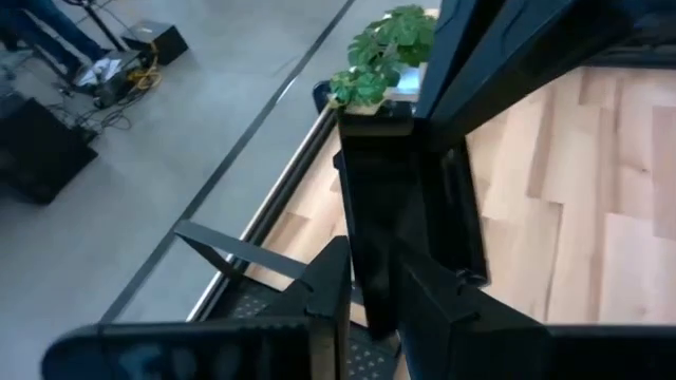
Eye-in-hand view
Tell me the distance between the camera and pixel (x=587, y=223).
Roughly 39.6 cm.
Is the separation between pixel (x=519, y=117) and the camera under 100 cm?
yes
Guess how far pixel (x=373, y=78) is from the lens.
Estimated at 55.2 cm.
What's the as-the-crow-flies distance from pixel (x=519, y=117) to pixel (x=118, y=68)?
It comes to 314.9 cm.
how far away is pixel (x=271, y=71) from the camera in this shot
Estimated at 241.7 cm.
